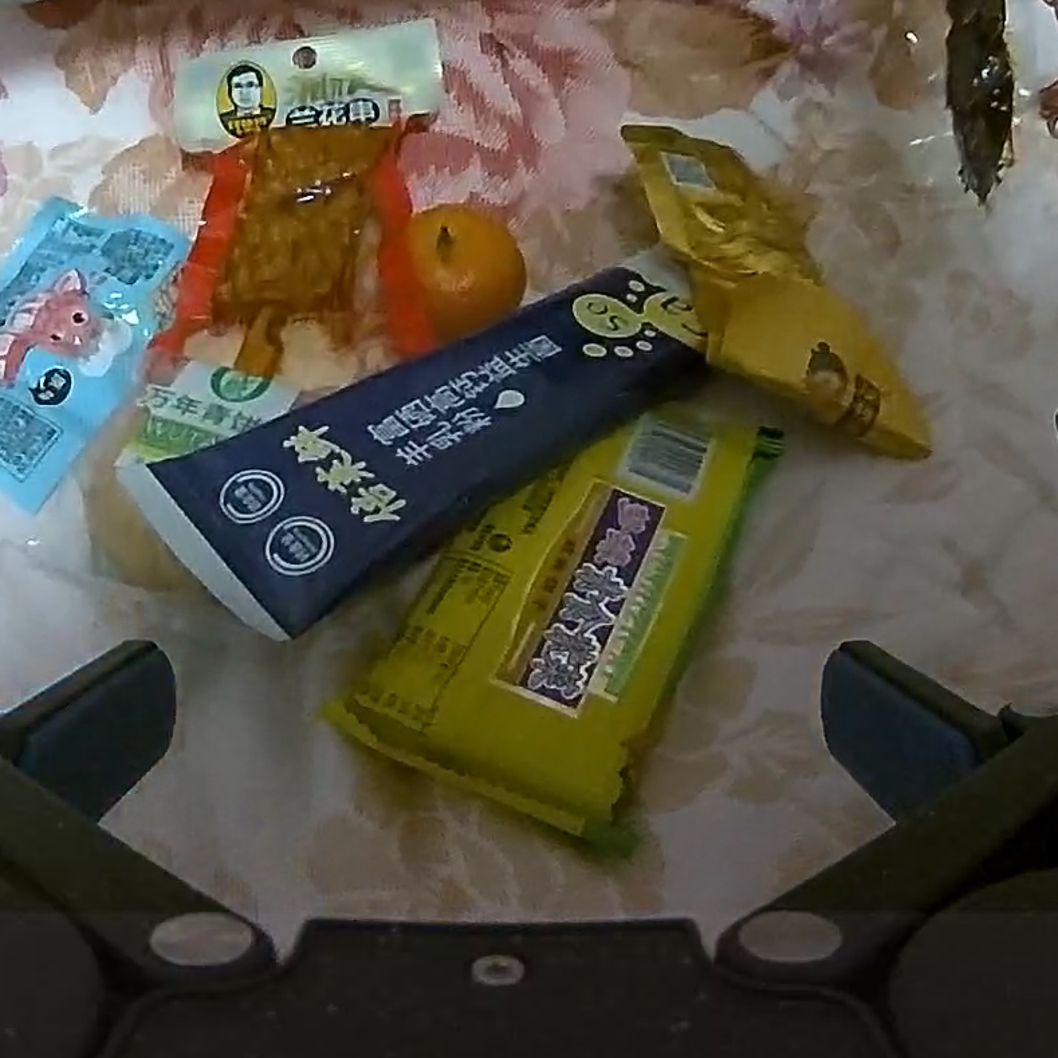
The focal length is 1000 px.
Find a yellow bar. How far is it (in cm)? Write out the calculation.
Location: (567, 625)
Opposite edges: (458, 539), (689, 643)
Span in pixels = √((689 − 458)² + (643 − 539)²) = 253 px
Real span ≈ 4.8 cm
Distance from the camera = focal length × real span ÷ span in pixels = 1000 × 4.8 ÷ 253 = 19.0 cm
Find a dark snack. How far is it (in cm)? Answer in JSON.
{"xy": [971, 22], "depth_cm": 24.9}
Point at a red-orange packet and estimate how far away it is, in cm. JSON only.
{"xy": [298, 183], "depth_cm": 26.2}
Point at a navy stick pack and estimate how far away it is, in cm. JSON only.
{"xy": [406, 464], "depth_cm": 18.3}
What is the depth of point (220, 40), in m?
0.282
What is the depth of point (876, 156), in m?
0.302
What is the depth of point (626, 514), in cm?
20.0
